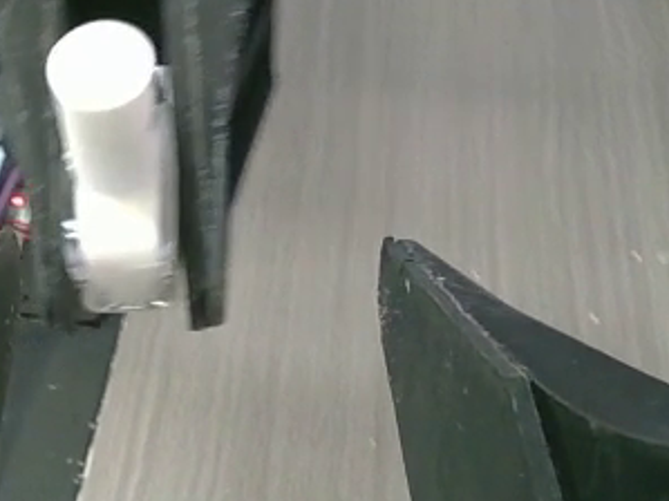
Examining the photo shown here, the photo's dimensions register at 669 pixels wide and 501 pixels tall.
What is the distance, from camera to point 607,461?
7.1cm

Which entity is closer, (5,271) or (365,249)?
(5,271)

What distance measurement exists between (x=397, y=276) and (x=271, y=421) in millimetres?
396

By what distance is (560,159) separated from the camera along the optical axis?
2.026ft

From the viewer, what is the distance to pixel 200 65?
166 millimetres

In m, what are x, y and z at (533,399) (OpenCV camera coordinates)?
(0.018, 0.013, 0.086)

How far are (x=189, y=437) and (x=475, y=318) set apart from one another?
0.43 meters

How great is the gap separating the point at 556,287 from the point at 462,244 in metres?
0.06

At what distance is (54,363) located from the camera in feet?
1.74

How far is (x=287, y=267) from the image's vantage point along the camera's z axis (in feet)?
1.87

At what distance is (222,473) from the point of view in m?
0.50

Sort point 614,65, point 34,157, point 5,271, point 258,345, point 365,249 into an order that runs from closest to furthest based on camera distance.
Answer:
point 5,271 → point 34,157 → point 258,345 → point 365,249 → point 614,65

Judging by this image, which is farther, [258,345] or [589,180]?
[589,180]

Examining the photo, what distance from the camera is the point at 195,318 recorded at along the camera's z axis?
17.9cm

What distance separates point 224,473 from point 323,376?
8.0 cm

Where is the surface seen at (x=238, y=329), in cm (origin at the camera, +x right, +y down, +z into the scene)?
(-6.1, 4.8, 54.7)

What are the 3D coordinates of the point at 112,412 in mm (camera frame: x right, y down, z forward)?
(-131, 96, 517)

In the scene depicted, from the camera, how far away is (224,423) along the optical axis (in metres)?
0.52

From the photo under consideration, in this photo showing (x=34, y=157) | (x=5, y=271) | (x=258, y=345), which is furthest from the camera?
(x=258, y=345)

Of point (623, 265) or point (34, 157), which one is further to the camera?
point (623, 265)

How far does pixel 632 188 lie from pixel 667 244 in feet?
0.15

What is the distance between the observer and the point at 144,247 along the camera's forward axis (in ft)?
0.52

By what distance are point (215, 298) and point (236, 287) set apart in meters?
0.39
